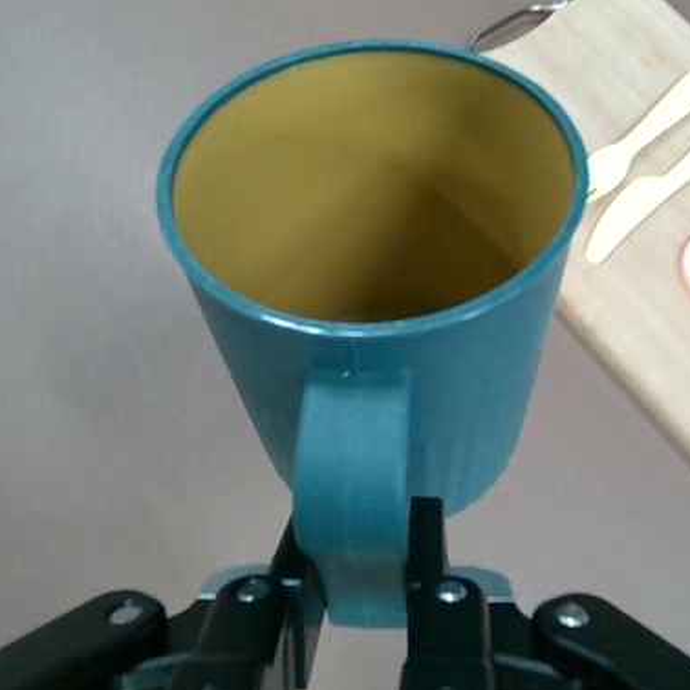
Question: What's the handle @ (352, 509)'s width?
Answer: 0.7 inches.

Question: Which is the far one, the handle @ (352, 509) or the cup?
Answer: The cup.

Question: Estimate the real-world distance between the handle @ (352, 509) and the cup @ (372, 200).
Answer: 3.9 inches.

